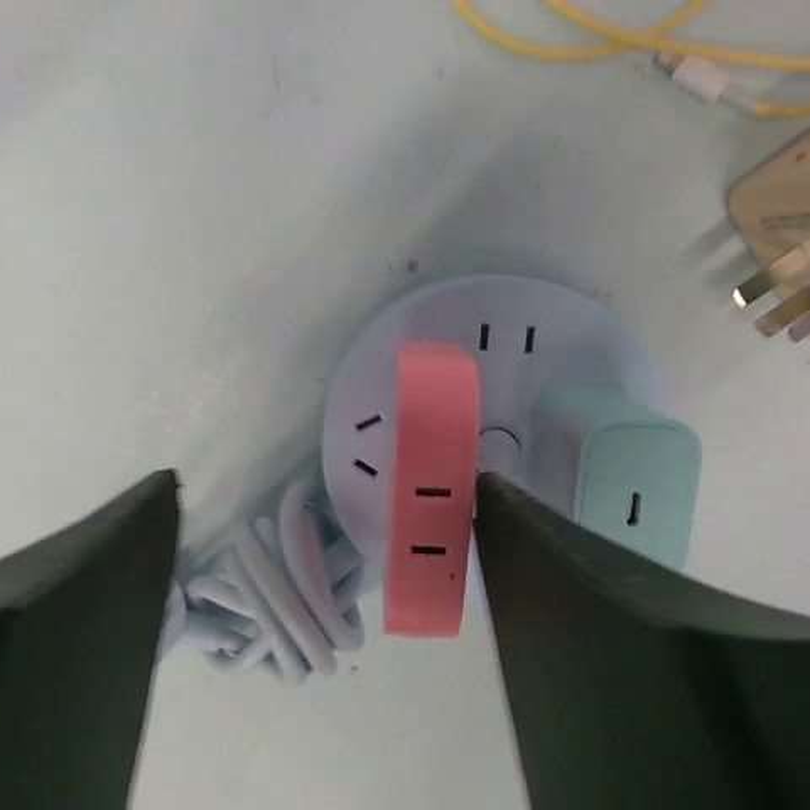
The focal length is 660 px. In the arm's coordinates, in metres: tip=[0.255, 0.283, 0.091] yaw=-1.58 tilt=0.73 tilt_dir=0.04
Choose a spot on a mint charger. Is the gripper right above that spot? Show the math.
Mint charger: at (620, 481)
Going straight down, the gripper lands at: (334, 444)
Gap right in the picture: about 0.066 m
Gap up in the picture: about 0.000 m
Picture right, in the arm's axes = (cos(yaw), sin(yaw)) = (cos(-1.58), sin(-1.58)) = (-0.009, -1.000)
Picture up, in the arm's axes = (-sin(yaw), cos(yaw)) = (1.000, -0.009)
Move = gap right * picture right + gap up * picture up = 0.066 * (-0.009, -1.000) + 0.000 * (1.000, -0.009) = (-0.001, -0.066) m
Goal = tip + move = (0.255, 0.283) + (-0.001, -0.066) = (0.254, 0.217) m
Length of the move = sqrt((-0.001)^2 + (-0.066)^2) = 0.066 m
Lined up (within 0.02 m)? 0.066 >= 0.02, so no
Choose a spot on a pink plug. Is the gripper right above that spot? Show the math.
Pink plug: at (429, 490)
Going straight down, the gripper lands at: (334, 444)
Gap right in the picture: about 0.022 m
Gap up in the picture: about 0.002 m
Picture right, in the arm's axes = (cos(yaw), sin(yaw)) = (cos(-1.58), sin(-1.58)) = (-0.009, -1.000)
Picture up, in the arm's axes = (-sin(yaw), cos(yaw)) = (1.000, -0.009)
Move = gap right * picture right + gap up * picture up = 0.022 * (-0.009, -1.000) + 0.002 * (1.000, -0.009) = (0.002, -0.022) m
Goal = tip + move = (0.255, 0.283) + (0.002, -0.022) = (0.257, 0.261) m
Length of the move = sqrt(0.002^2 + (-0.022)^2) = 0.022 m
Lined up (within 0.02 m)? 0.022 >= 0.02, so no
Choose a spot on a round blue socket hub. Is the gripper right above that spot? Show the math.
Round blue socket hub: at (434, 311)
Going straight down, the gripper lands at: (334, 444)
Gap right in the picture: about 0.029 m
Gap up in the picture: about 0.037 m
Picture right, in the arm's axes = (cos(yaw), sin(yaw)) = (cos(-1.58), sin(-1.58)) = (-0.009, -1.000)
Picture up, in the arm's axes = (-sin(yaw), cos(yaw)) = (1.000, -0.009)
Move = gap right * picture right + gap up * picture up = 0.029 * (-0.009, -1.000) + 0.037 * (1.000, -0.009) = (0.037, -0.029) m
Goal = tip + move = (0.255, 0.283) + (0.037, -0.029) = (0.292, 0.254) m
Length of the move = sqrt(0.037^2 + (-0.029)^2) = 0.047 m
Lined up (within 0.02 m)? 0.047 >= 0.02, so no
